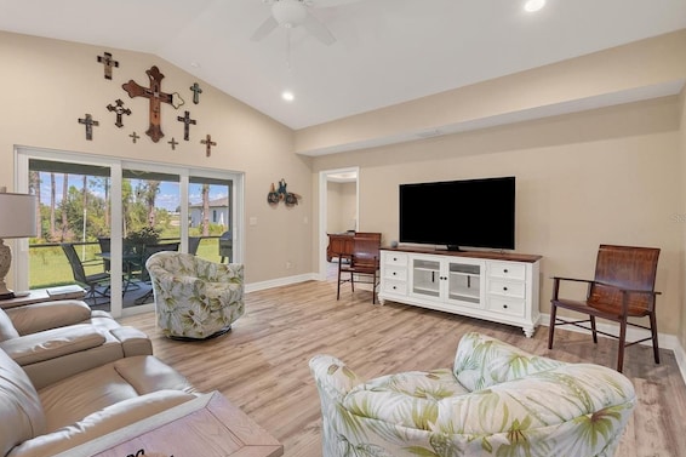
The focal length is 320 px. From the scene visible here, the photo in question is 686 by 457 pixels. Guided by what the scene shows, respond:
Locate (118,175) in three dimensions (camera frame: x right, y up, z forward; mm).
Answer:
(-2836, 676, 3890)

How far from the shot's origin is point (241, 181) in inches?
204

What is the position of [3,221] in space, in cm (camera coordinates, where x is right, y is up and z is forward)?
(-242, 5, 217)

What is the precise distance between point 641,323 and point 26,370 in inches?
189

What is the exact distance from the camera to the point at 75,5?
9.01 feet

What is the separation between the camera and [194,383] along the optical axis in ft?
7.97

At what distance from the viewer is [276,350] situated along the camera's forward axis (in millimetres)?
3045

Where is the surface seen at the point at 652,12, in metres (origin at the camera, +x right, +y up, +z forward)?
(2.45, 1.72, 2.64)

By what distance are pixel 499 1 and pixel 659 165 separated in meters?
2.25

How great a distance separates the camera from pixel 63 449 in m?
0.91

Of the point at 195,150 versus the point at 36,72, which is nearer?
the point at 36,72

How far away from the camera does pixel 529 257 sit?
3663mm

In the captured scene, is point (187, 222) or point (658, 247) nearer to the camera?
point (658, 247)

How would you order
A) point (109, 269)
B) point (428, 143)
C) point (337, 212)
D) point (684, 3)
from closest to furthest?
1. point (684, 3)
2. point (109, 269)
3. point (428, 143)
4. point (337, 212)

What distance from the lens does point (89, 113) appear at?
356cm

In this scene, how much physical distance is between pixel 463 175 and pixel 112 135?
449 cm

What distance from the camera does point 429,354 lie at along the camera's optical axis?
3.06 meters

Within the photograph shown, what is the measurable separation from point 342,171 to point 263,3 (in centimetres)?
333

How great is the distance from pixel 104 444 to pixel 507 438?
1039 millimetres

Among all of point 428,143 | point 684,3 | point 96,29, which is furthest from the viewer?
point 428,143

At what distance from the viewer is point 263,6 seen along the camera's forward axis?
2973mm

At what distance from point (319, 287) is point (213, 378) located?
126 inches

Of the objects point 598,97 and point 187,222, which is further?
point 187,222
